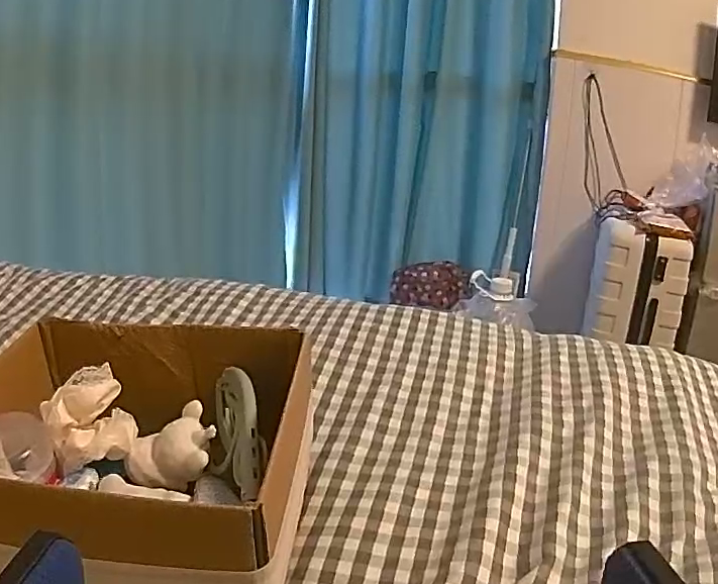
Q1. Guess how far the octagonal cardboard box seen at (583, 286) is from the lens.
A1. no octagonal cardboard box in this image

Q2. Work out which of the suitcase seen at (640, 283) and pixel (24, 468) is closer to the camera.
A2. pixel (24, 468)

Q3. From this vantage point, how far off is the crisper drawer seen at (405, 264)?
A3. crisper drawer not visible

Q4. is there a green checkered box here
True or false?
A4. false

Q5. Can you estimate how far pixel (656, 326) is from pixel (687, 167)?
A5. roughly 0.61m

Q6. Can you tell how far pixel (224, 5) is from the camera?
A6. roughly 1.69m

